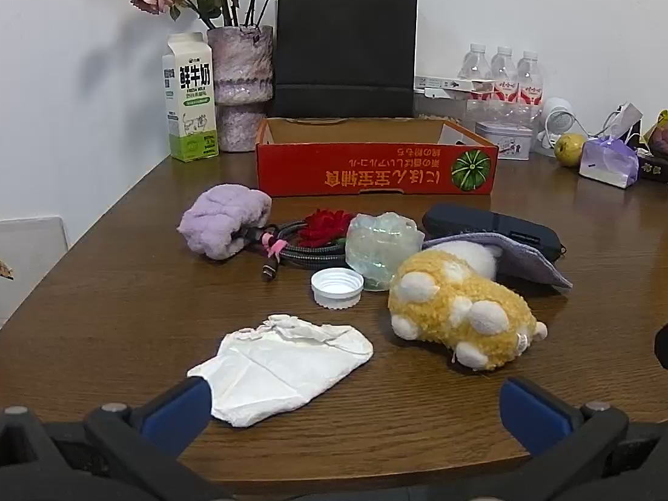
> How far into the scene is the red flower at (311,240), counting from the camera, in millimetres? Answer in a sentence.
The red flower at (311,240) appears at a camera distance of 415 mm.
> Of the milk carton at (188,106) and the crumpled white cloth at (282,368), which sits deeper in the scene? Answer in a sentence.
As for the milk carton at (188,106) and the crumpled white cloth at (282,368), the farther away is the milk carton.
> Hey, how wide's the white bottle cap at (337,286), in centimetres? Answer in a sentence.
The white bottle cap at (337,286) has a width of 4.0 cm.
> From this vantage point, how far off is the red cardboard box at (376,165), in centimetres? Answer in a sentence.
The camera sees the red cardboard box at (376,165) at a depth of 58.6 cm.
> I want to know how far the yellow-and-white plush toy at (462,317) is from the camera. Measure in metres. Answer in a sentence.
The camera sees the yellow-and-white plush toy at (462,317) at a depth of 0.277 m.
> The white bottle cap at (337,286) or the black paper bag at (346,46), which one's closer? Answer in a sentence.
In the depth comparison of the black paper bag at (346,46) and the white bottle cap at (337,286), the closer one is the white bottle cap.
